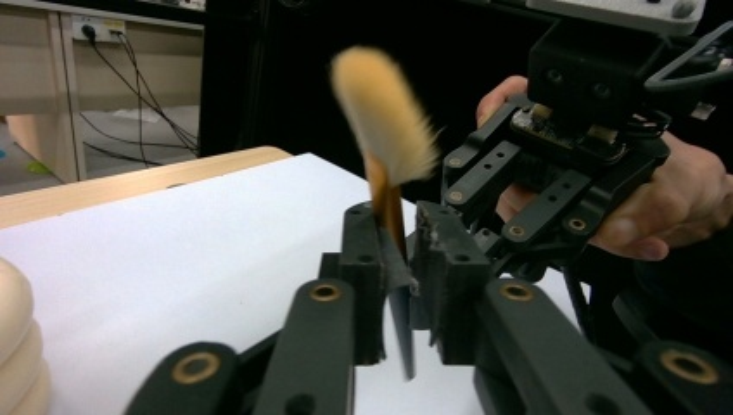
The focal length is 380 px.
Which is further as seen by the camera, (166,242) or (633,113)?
(166,242)

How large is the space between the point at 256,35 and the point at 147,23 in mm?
513

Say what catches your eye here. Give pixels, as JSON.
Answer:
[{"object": "makeup brush", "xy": [386, 137]}]

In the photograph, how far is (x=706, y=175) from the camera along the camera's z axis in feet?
0.560

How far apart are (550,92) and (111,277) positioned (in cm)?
36.6

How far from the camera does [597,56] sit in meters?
0.148

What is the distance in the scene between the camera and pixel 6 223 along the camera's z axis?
0.382 m

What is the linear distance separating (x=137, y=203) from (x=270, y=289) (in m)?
0.207

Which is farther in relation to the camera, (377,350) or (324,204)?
(324,204)

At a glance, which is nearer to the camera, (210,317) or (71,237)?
(210,317)

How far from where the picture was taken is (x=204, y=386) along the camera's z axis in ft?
0.163

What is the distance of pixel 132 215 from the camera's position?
0.414m

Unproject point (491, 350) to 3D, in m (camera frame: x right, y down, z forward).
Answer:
(0.024, 0.027, 0.071)

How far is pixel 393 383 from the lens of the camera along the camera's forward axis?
305mm

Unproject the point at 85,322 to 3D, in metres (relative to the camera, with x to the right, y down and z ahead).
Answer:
(-0.216, 0.088, 0.285)

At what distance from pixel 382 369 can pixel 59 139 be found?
1.747 m

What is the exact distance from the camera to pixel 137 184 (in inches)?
20.02

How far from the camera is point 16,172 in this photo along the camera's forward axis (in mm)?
1568
